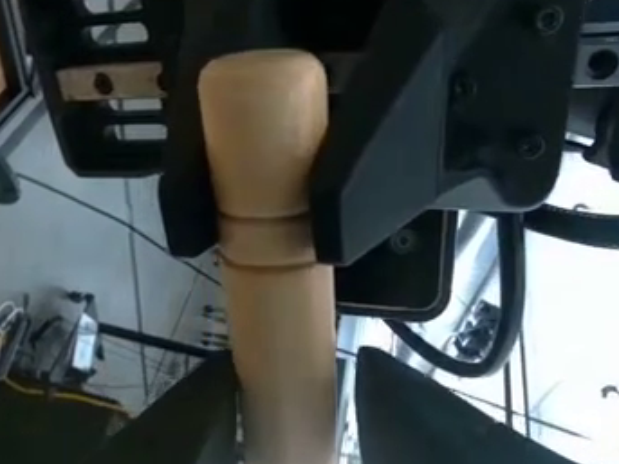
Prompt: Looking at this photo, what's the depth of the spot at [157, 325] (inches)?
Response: The spot at [157, 325] lies at roughly 203.6 inches from the camera.

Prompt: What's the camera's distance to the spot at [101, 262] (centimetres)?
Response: The camera is separated from the spot at [101, 262] by 351.7 centimetres.

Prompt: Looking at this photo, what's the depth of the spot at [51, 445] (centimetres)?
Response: From where the picture was taken, the spot at [51, 445] is about 220.7 centimetres away.

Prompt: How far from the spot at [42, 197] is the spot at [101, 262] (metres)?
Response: Taking depth into account, the spot at [101, 262] and the spot at [42, 197] are 0.987 metres apart.

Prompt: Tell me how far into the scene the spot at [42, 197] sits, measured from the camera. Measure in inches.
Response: The distance between the lens and the spot at [42, 197] is 102.2 inches.

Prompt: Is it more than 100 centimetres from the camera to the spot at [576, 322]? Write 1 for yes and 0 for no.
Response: 1

